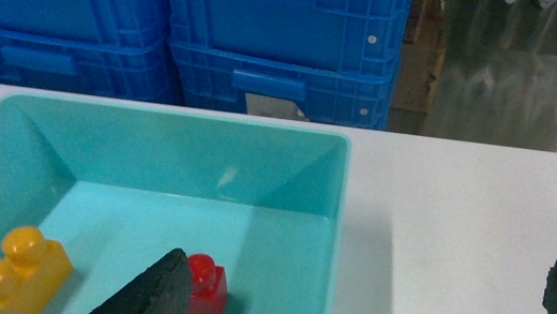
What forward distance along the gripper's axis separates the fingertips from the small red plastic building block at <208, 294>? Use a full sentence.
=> The gripper's remaining advance to be level with the small red plastic building block at <208, 294> is 15 cm.
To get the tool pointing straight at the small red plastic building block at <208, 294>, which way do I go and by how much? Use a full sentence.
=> You point straight at the small red plastic building block at <208, 294> after moving 10 cm left and 17 cm down.
